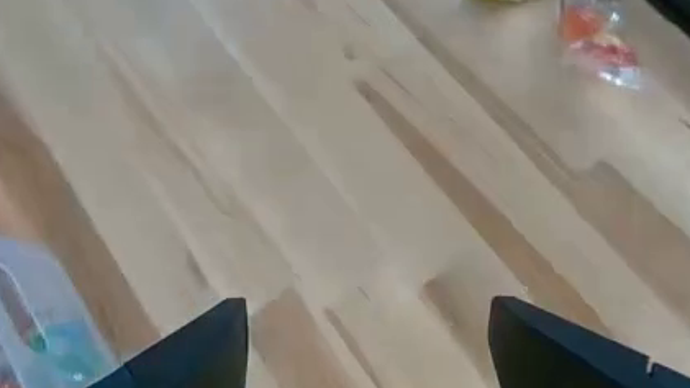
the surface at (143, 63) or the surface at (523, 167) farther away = the surface at (143, 63)
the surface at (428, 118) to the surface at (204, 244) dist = 15cm
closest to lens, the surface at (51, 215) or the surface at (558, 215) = the surface at (558, 215)
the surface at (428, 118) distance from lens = 29cm
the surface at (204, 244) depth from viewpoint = 31cm
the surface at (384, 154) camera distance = 30cm
